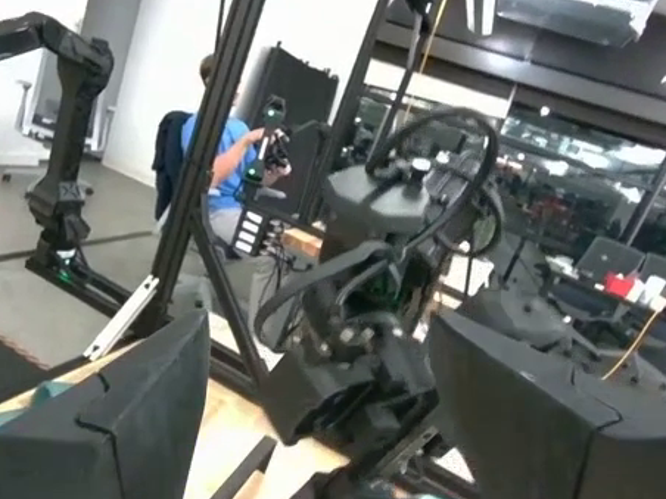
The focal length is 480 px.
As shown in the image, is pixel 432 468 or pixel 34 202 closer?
pixel 432 468

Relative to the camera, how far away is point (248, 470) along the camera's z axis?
1.113ft

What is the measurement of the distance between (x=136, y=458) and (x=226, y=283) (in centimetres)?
66.6

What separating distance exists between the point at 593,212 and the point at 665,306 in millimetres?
920

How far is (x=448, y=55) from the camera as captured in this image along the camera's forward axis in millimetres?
4499

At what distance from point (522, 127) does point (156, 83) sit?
3.27 meters

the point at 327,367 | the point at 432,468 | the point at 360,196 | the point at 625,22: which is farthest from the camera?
the point at 625,22

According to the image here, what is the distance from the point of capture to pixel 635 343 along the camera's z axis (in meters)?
4.14

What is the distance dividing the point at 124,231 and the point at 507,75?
3536 mm

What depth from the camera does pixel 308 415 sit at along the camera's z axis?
23.4cm

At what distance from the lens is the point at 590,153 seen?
14.211 feet

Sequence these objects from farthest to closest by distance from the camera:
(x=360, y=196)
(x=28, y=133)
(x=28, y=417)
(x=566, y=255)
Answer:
(x=566, y=255) → (x=28, y=133) → (x=360, y=196) → (x=28, y=417)

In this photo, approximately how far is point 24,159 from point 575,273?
4430 millimetres

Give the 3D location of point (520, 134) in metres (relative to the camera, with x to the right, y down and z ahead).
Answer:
(1.655, -1.025, 4.436)

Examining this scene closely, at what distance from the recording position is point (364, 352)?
0.854 ft

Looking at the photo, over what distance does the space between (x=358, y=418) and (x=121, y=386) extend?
0.21 meters

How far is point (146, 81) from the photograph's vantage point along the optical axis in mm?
4135

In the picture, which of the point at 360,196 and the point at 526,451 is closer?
the point at 526,451

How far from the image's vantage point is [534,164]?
4.43 m

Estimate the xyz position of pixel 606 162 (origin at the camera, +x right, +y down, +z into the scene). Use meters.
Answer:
(2.315, -0.744, 4.312)

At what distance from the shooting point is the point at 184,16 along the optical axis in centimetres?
398.8

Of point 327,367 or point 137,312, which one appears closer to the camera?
point 327,367

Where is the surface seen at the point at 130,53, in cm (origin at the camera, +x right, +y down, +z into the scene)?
(-182.9, -176.9, 414.4)
